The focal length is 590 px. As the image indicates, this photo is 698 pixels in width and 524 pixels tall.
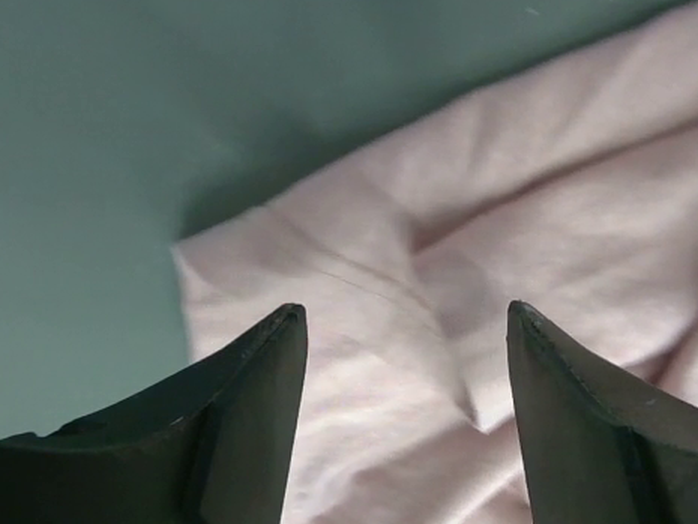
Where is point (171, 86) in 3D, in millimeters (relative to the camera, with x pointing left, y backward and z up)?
(44, -149, 44)

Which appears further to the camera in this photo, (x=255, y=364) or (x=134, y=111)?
(x=134, y=111)

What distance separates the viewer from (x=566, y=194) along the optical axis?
0.157 meters

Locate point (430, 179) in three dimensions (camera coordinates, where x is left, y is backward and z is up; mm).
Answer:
(-22, -158, 23)

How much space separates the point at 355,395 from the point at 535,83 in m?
0.125

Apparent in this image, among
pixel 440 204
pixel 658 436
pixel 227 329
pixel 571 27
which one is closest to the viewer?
pixel 658 436

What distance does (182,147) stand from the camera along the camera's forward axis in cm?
15.9

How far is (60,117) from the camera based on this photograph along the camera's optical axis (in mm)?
154

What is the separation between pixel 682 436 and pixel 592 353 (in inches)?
1.55

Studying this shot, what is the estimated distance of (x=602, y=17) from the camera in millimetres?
140

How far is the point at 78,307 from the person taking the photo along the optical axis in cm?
18.9

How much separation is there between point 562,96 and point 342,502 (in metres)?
0.189

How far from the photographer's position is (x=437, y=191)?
160 mm

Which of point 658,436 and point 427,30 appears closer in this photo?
point 658,436

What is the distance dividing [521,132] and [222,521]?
0.115 metres

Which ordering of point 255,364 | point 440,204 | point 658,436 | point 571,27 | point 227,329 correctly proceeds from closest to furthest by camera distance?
point 658,436 → point 255,364 → point 571,27 → point 440,204 → point 227,329

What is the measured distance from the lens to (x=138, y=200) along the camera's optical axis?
0.551 ft

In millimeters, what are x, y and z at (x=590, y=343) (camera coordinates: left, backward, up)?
(-71, -166, -24)

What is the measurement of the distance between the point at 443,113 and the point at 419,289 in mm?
50

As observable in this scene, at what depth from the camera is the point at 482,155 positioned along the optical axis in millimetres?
155

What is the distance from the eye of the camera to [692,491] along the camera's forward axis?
4.9cm

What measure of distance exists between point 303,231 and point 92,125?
0.060 metres
